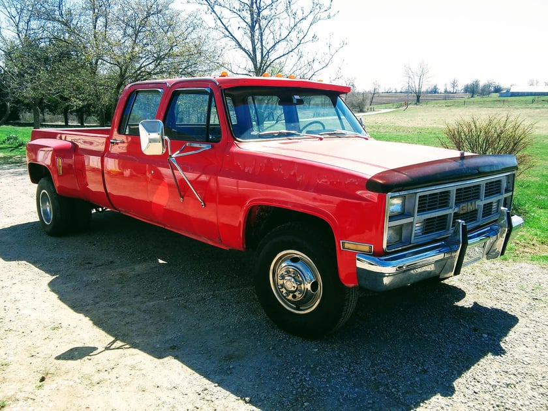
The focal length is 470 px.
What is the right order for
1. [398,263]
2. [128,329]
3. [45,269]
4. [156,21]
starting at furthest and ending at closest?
[156,21]
[45,269]
[128,329]
[398,263]

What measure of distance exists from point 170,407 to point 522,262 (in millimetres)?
4439

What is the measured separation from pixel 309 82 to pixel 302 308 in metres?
2.30

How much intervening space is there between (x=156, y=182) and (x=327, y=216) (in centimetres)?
207

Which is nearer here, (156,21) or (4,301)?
(4,301)

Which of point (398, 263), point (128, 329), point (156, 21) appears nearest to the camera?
point (398, 263)

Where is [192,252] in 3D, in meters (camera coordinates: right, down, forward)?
(-1.00, 0.57, 5.74)

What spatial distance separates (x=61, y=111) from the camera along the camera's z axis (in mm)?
31062

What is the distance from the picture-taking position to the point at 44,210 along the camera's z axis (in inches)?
260

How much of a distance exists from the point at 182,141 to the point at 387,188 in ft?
7.05

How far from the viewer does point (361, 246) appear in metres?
3.08

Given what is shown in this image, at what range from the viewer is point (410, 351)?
3.49 m

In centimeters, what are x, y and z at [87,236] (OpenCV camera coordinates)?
(-253, 42, 639)

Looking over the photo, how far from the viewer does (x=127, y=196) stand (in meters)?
5.07

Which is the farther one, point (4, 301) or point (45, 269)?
point (45, 269)

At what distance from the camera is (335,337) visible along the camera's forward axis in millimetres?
3674

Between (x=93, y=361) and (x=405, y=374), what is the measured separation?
7.13ft

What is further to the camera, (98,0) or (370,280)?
(98,0)

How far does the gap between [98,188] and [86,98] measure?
10.1m

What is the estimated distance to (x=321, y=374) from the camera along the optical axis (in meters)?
3.18

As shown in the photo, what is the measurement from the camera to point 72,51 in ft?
47.9

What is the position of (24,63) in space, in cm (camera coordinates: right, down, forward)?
(-869, -494, 1638)

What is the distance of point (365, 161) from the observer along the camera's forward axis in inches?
134
